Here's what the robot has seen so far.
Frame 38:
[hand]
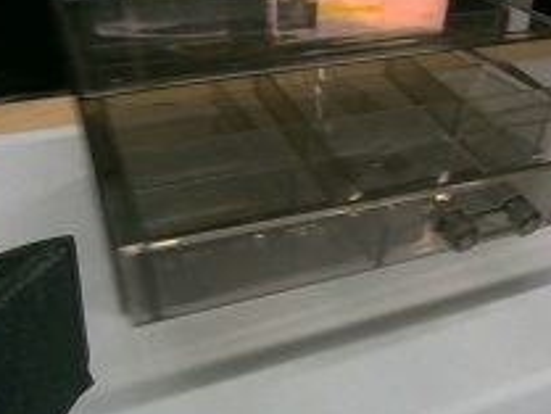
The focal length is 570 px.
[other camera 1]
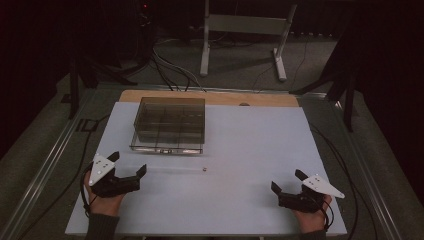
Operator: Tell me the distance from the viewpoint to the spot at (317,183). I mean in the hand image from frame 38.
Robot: Approximately 232mm
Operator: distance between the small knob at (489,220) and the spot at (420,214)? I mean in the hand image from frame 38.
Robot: Approximately 25mm
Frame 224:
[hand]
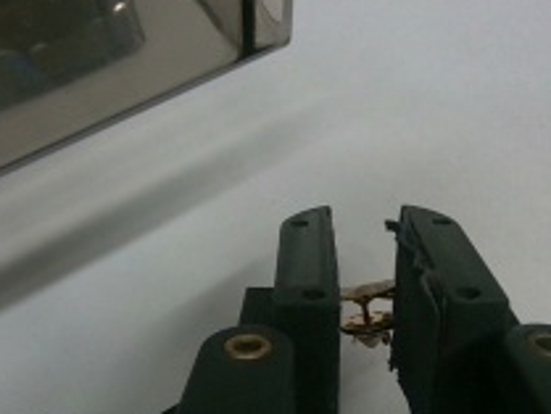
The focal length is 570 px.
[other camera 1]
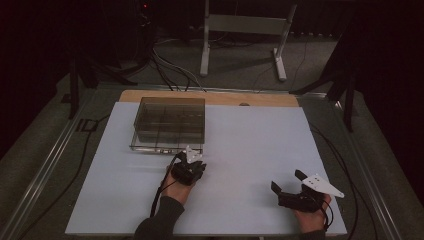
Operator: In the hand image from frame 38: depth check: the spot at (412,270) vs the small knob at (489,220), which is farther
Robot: The spot at (412,270)
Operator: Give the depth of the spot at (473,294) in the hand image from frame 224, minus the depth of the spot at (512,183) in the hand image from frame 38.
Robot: -110mm
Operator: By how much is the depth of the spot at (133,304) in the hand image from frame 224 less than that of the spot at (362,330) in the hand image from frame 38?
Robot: 121mm
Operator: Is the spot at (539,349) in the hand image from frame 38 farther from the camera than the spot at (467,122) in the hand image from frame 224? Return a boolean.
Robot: True
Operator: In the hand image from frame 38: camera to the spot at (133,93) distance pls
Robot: Approximately 207mm
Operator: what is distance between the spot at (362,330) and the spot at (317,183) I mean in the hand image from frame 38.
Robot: Approximately 73mm
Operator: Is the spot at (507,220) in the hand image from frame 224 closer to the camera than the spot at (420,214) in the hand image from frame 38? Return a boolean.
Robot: True
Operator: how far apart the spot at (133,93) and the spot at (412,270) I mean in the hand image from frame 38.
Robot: Approximately 162mm
